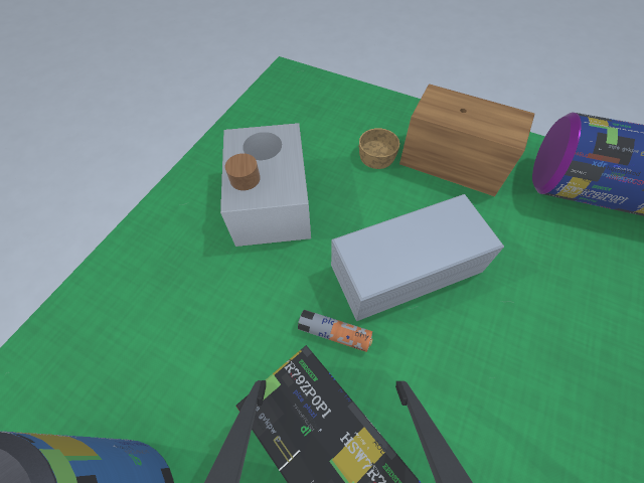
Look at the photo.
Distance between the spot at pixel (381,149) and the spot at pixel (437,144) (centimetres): 5.7
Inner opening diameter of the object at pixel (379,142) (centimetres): 3.4
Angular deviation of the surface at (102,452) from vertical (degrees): 0
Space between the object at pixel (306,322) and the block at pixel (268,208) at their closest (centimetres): 6.3
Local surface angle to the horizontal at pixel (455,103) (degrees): 0
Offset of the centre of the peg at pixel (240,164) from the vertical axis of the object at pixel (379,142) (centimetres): 12.8
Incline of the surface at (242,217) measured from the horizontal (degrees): 90
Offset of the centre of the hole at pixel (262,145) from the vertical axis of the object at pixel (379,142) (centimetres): 10.4
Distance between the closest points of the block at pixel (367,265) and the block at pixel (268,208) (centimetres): 3.0
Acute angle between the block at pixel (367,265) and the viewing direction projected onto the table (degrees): 70
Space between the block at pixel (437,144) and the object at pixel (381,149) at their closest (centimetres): 0.4
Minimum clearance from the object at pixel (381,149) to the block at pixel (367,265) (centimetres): 7.4
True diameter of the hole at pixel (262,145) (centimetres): 3.1
